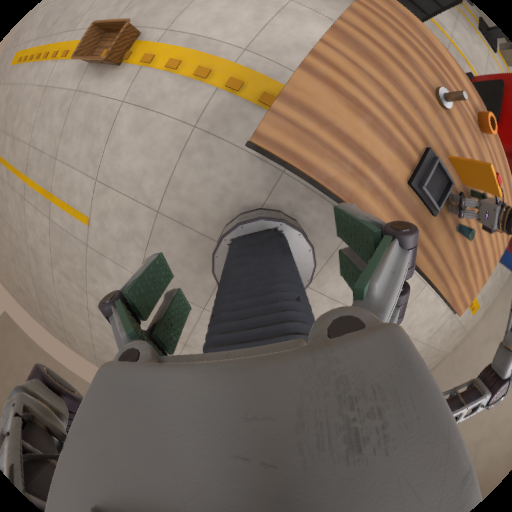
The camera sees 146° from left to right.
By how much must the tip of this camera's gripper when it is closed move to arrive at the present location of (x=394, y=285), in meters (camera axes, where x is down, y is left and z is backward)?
(0.004, -0.042, 0.080)

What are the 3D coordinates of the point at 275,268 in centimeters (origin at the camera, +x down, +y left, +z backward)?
(4.1, -6.5, -66.4)

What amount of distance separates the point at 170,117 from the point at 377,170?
3.871ft

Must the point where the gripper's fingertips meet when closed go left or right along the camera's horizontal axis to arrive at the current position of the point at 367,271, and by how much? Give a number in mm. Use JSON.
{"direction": "right", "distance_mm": 34}

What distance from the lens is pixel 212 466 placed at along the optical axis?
17 millimetres

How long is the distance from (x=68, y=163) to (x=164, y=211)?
40.51 inches

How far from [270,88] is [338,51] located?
0.87 meters

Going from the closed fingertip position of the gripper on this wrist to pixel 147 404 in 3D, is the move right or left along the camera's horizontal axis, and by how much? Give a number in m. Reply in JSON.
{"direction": "left", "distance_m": 0.020}

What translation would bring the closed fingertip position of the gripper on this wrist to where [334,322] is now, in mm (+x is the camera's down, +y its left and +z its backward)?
(9, -18, 90)

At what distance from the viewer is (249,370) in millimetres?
33

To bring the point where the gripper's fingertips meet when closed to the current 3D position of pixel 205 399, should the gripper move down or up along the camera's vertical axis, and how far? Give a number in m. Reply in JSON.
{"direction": "down", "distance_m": 0.020}

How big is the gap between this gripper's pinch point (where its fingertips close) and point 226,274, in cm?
60.7

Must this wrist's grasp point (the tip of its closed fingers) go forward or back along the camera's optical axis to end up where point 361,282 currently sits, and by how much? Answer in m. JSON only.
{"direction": "back", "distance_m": 0.080}

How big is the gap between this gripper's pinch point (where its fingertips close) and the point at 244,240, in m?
0.83

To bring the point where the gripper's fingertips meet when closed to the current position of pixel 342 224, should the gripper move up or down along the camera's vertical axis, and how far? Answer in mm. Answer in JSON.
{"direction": "up", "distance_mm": 23}

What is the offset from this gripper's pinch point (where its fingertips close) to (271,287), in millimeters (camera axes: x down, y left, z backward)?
(85, -46, -439)

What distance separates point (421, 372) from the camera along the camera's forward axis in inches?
0.81

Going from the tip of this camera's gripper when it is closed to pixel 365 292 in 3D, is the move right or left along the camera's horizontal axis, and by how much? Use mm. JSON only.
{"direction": "right", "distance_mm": 31}

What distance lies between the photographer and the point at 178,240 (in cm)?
130.6

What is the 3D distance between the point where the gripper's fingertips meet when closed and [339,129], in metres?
0.32
